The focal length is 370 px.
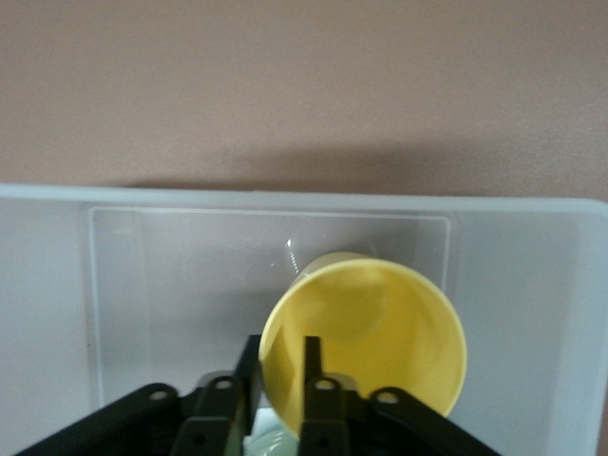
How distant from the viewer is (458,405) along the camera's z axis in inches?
9.13

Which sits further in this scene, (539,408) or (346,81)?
(539,408)

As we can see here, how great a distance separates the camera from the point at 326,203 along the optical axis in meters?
0.213

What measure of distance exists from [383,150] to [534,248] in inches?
4.27

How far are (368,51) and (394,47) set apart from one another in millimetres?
15

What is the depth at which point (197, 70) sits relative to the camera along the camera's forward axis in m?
0.204

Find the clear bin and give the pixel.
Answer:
(189,286)

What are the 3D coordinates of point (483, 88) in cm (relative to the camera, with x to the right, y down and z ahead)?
(9.9, -8.1, 20.6)

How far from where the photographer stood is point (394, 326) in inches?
7.66

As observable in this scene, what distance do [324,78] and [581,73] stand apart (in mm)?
145

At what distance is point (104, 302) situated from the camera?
0.720ft

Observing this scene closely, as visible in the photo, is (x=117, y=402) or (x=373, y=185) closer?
(x=117, y=402)

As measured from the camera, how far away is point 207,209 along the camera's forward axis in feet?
0.699

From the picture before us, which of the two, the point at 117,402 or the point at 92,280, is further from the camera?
the point at 92,280

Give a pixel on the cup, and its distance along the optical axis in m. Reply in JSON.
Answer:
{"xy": [380, 332], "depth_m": 0.203}

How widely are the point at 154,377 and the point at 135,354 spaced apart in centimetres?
1.9

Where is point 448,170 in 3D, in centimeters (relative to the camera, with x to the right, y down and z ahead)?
(8.2, -3.6, 21.2)

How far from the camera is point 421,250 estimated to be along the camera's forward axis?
21.8 cm

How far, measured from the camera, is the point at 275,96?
206mm
